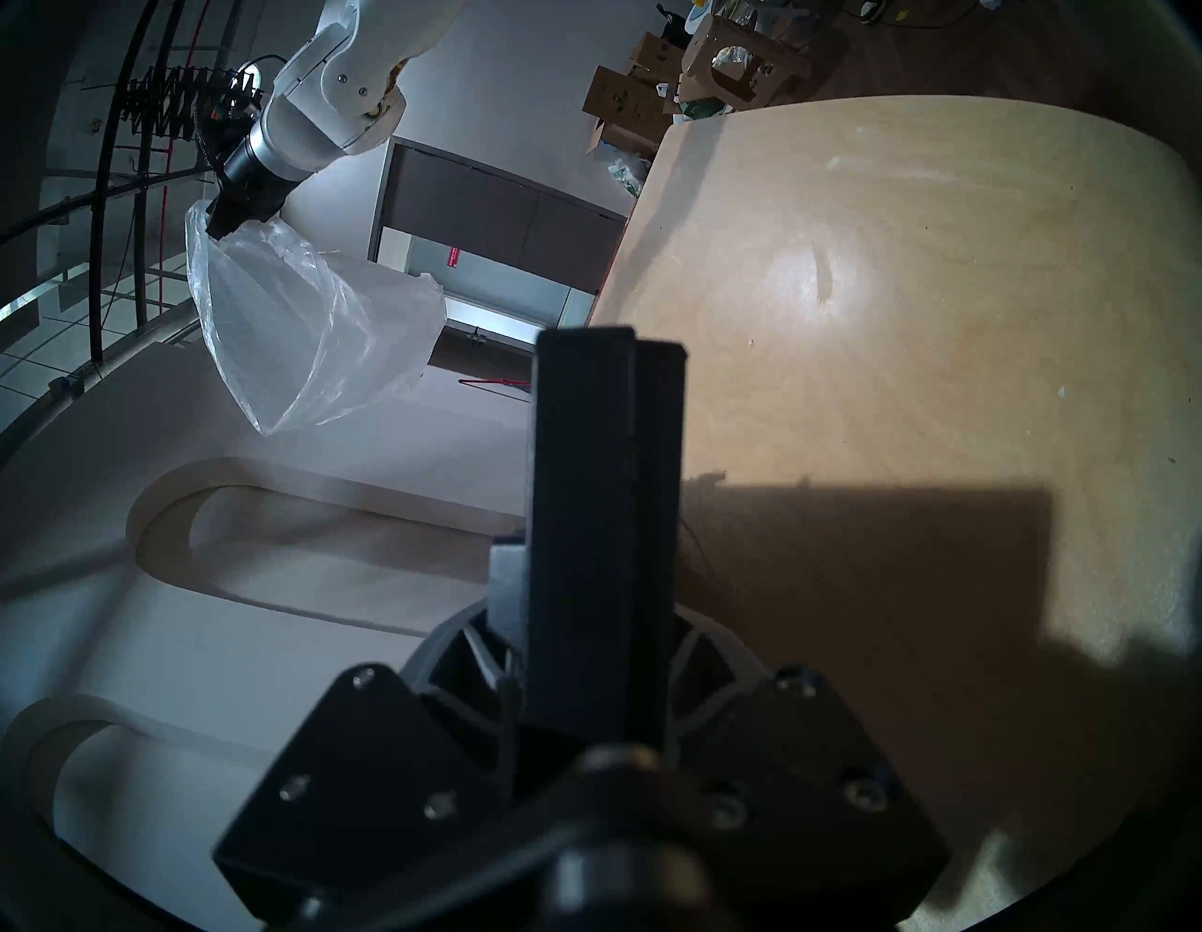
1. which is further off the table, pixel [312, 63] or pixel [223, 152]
It's pixel [223, 152].
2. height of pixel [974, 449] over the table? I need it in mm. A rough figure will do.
Its height is 0 mm.
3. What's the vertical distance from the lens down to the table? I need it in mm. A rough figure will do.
The camera is at 168 mm.
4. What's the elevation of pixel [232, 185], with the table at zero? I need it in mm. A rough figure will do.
It's 438 mm up.
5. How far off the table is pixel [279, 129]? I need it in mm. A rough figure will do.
Its height is 389 mm.
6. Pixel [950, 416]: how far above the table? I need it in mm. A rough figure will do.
Its height is 0 mm.
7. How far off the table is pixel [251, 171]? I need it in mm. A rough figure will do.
Its height is 419 mm.
